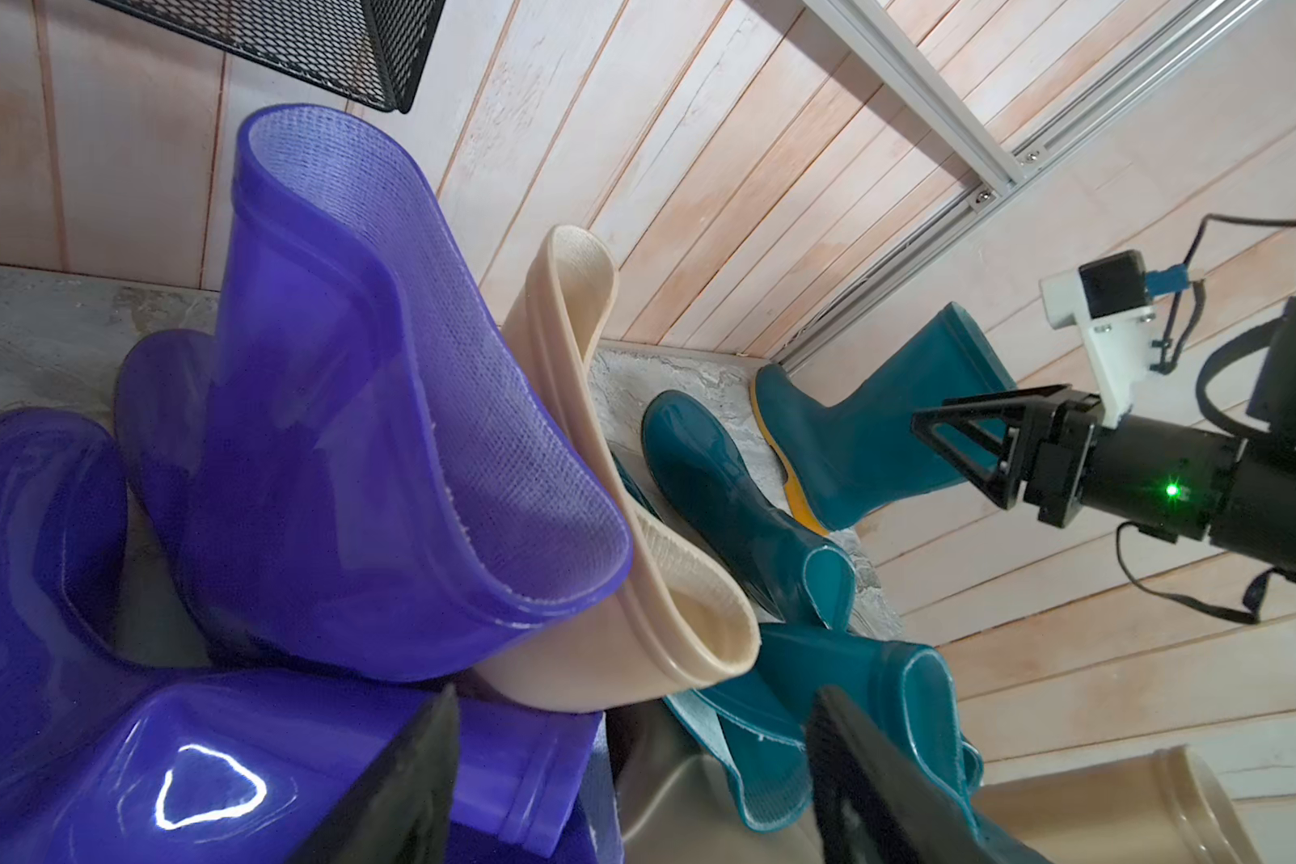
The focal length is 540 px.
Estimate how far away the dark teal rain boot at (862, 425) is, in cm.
57.8
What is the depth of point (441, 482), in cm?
12.3
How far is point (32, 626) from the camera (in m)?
0.197
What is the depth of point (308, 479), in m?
0.177
